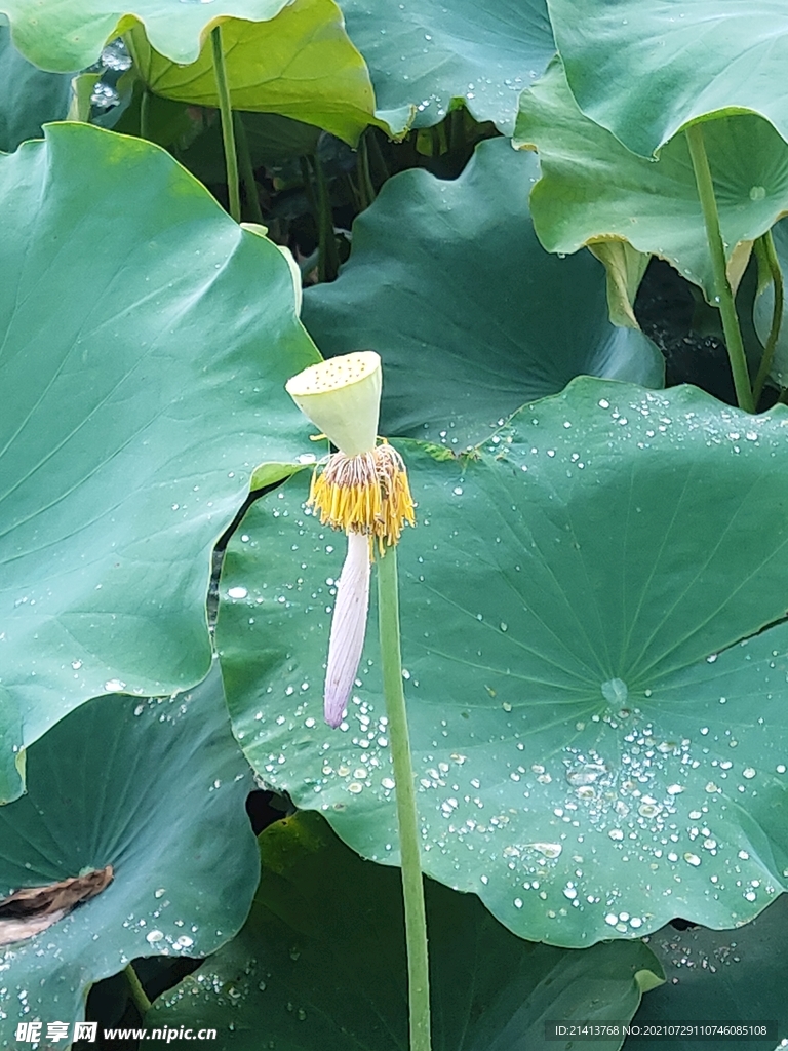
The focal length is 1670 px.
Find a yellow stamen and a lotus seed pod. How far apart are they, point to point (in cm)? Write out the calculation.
Yellow stamen: at (364, 494), depth ~ 70.1 cm
Lotus seed pod: at (342, 398), depth ~ 67.7 cm
Difference across the image ~ 3.9 cm
Depth difference = 70.1 - 67.7 = 2.4 cm
Total distance = sqrt(difference across the image**2 + depth difference**2) = sqrt(3.9**2 + 2.4**2) = 4.6 cm
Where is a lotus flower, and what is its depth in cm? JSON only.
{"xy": [352, 498], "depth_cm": 70.2}
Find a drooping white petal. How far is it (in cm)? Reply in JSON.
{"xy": [348, 625], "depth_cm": 71.3}
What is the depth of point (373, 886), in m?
1.062
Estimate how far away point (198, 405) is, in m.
0.954
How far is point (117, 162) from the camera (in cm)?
103.3
